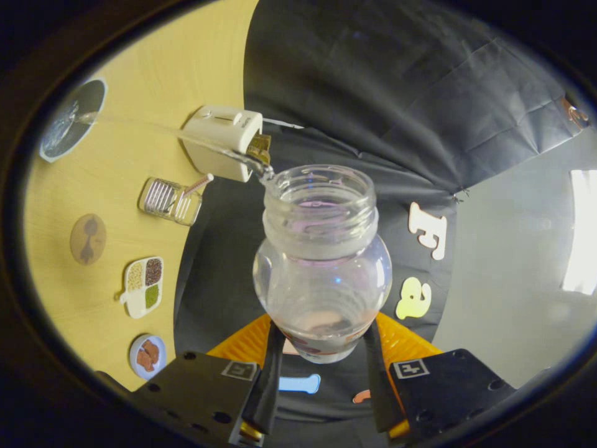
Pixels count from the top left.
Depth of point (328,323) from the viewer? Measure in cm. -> 7.6 centimeters
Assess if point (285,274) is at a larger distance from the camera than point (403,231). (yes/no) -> No
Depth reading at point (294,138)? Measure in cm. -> 96.6 centimeters
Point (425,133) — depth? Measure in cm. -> 70.9 centimeters
